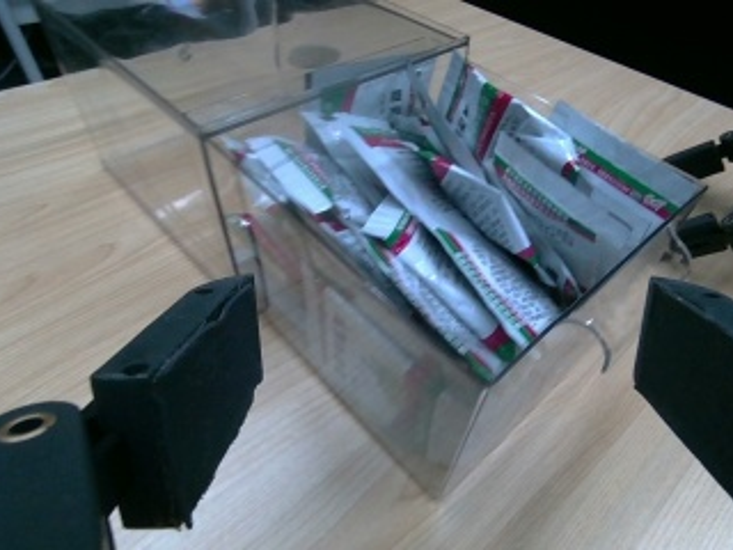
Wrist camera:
Given the point at (x=672, y=477) and the point at (x=718, y=464), return the one farther from the camera.
the point at (x=672, y=477)
Which is further into the scene, the point at (x=26, y=310) or the point at (x=303, y=427)?
the point at (x=26, y=310)
If you measured from the camera, would the point at (x=612, y=496) or the point at (x=633, y=344) be closer?
the point at (x=612, y=496)
How much distance lies between the point at (x=633, y=344) and the point at (x=647, y=450), point to point?
0.06 m
camera to the point at (x=647, y=450) distance pls
0.22 m
Tell me how far it is between the point at (x=303, y=427) and the point at (x=672, y=477).
0.16 m
